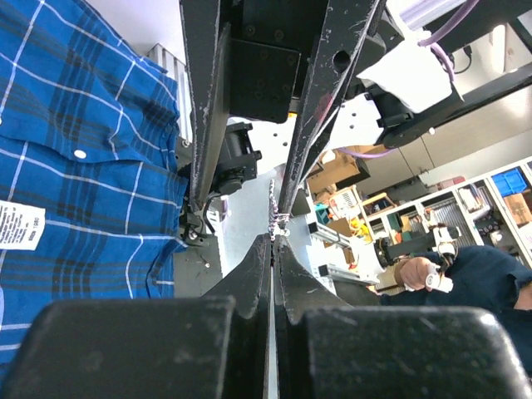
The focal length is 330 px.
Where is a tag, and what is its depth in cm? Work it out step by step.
Pixel: (21, 220)
Opposite edges: (20, 250), (22, 205)
Size in pixels = sqrt((22 - 20)**2 + (250 - 205)**2) = 45 px
Actual size ~ 4.2 cm
Distance from the camera = focal length * actual size / size in pixels = 330 * 4.2 / 45 = 30.8 cm
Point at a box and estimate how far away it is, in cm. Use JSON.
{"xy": [516, 203], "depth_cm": 301.7}
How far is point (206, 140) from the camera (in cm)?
14.9
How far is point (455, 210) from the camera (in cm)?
336.1
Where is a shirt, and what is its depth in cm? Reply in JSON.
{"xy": [89, 114], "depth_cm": 41.2}
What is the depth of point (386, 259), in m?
1.088
